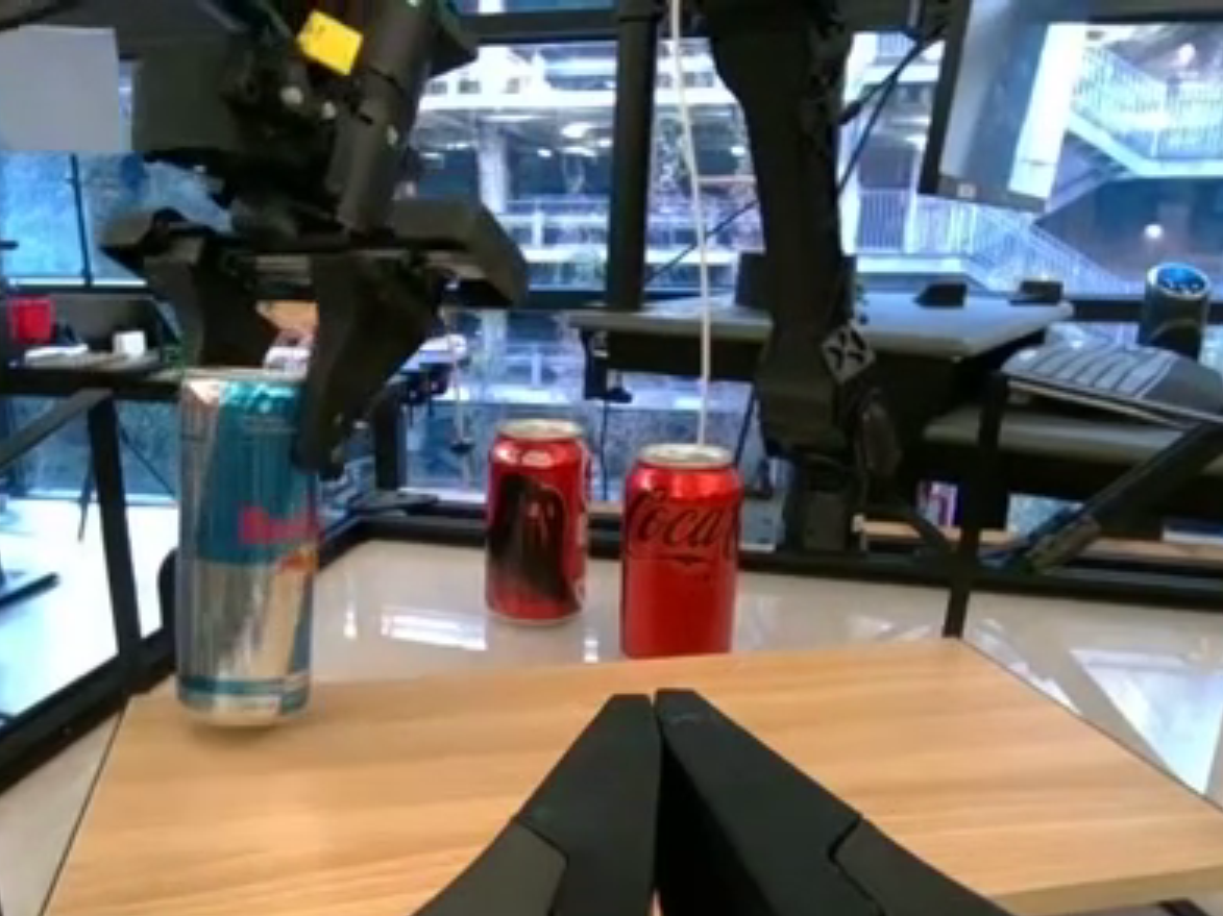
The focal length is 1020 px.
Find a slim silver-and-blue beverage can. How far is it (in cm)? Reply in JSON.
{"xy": [245, 548], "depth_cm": 37.1}
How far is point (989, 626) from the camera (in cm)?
64.5
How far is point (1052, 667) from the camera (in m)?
0.587
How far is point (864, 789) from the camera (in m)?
0.362
